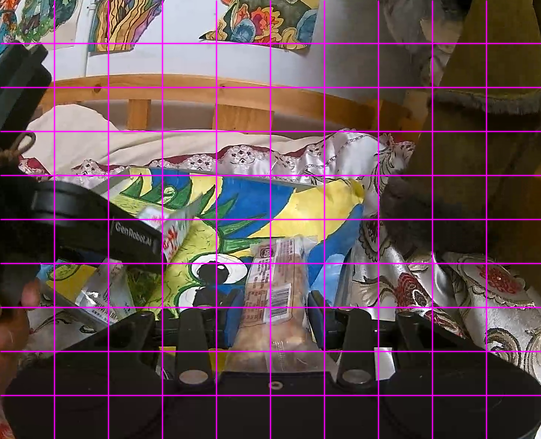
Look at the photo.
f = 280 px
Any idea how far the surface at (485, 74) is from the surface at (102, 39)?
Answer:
About 0.719 m.
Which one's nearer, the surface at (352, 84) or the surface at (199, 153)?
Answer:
I'd say the surface at (199, 153).
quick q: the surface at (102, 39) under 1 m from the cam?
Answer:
Yes.
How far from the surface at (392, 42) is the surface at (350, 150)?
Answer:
That's roughly 0.368 m.
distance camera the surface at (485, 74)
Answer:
0.146 m from the camera.
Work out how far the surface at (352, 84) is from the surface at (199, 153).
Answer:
My estimate is 0.370 m.
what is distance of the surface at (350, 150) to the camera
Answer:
Estimated at 0.384 m.
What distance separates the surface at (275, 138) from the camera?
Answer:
Roughly 0.499 m.
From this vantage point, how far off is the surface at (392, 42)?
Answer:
The camera is 0.499 m from the surface at (392, 42).
